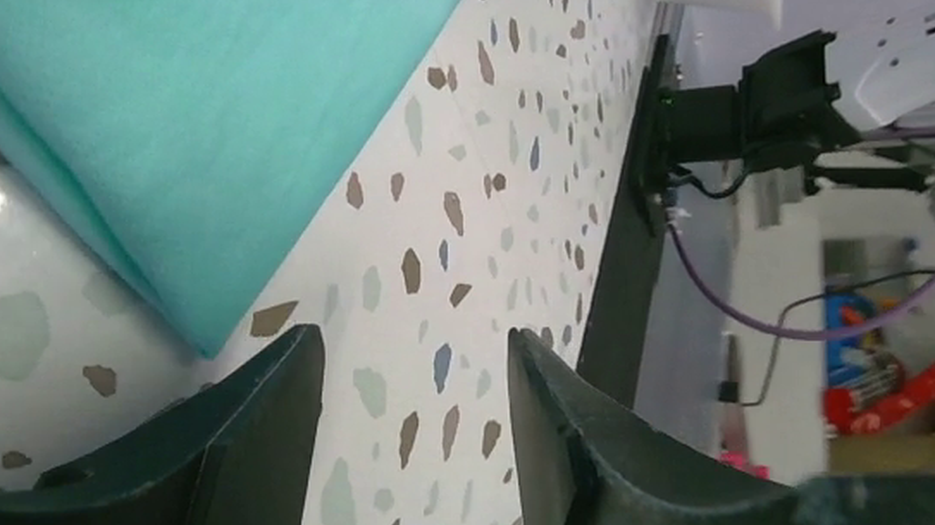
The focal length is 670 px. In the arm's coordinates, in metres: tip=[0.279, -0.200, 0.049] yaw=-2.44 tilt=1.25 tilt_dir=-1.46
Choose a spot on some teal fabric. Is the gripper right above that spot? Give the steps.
Teal fabric: at (176, 7)
Spot straight below the gripper: (262, 330)
Offset right in the picture ≈ -0.036 m
Offset up in the picture ≈ 0.071 m
Picture right, in the arm's axes = (cos(yaw), sin(yaw)) = (cos(-2.44), sin(-2.44)) = (-0.764, -0.645)
Picture up, in the arm's axes = (-sin(yaw), cos(yaw)) = (0.645, -0.764)
Move = offset right × picture right + offset up × picture up = -0.036 × (-0.764, -0.645) + 0.071 × (0.645, -0.764) = (0.073, -0.031) m
New position = tip + move = (0.279, -0.200) + (0.073, -0.031) = (0.352, -0.231) m
Distance to move = √(0.073² + (-0.031)²) = 0.079 m
Lined up (within 0.02 m)? 0.079 ≥ 0.02, so no
